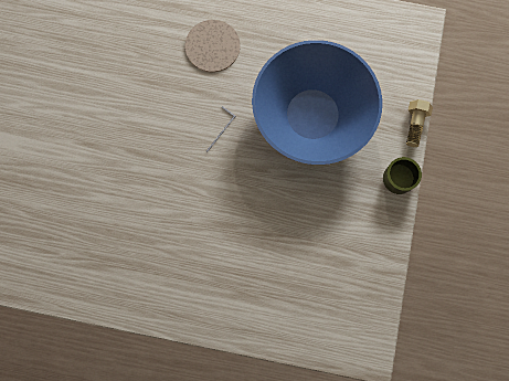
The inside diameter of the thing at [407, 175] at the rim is 43 mm.
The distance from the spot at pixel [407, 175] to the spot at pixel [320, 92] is 184 mm.
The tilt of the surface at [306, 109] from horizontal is 0°.
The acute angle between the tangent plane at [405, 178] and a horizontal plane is 1°.
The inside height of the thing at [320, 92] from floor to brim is 61 mm.
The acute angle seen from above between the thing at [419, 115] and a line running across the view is 75°.
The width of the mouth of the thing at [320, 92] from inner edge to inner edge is 179 mm.
